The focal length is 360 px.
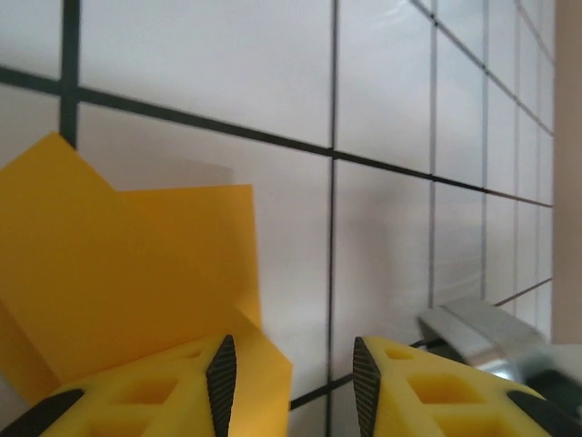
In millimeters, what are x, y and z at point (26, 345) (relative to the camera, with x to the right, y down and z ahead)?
(-57, 27, 77)

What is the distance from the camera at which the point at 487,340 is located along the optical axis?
103 mm

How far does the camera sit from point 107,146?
0.297ft

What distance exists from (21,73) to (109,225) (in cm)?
3.9

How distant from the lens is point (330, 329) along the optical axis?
15.4 centimetres

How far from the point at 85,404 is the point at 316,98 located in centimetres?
12.7

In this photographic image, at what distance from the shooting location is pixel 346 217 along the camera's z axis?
0.162 m

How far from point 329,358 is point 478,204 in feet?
0.658

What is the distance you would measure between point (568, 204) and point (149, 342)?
635 millimetres

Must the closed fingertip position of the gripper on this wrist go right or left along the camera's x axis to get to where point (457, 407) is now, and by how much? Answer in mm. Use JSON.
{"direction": "right", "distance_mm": 27}

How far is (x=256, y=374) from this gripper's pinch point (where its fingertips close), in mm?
26

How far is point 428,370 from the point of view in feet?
0.233

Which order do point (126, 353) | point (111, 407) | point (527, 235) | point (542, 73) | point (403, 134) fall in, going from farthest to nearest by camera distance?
point (542, 73)
point (527, 235)
point (403, 134)
point (126, 353)
point (111, 407)

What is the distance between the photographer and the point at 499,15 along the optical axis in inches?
12.75

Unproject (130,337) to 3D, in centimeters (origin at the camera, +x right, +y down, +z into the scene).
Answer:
(-3.7, 2.7, 8.2)

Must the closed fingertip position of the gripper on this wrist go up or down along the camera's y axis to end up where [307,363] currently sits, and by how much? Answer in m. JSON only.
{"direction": "down", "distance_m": 0.023}

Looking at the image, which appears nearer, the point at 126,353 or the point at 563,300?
the point at 126,353

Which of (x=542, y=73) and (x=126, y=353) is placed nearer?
(x=126, y=353)

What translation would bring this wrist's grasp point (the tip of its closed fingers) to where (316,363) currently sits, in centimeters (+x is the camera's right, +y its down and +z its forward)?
(1.0, 2.5, 5.4)

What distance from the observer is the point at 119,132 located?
93 mm

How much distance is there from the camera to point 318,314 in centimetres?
14.8

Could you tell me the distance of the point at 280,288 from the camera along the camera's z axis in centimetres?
13.3

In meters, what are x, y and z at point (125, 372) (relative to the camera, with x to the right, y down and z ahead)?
(-0.033, 0.030, 0.071)

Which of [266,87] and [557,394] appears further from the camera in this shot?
[266,87]

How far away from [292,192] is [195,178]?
1.62 inches

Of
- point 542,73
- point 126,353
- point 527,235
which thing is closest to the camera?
point 126,353

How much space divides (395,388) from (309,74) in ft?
0.393
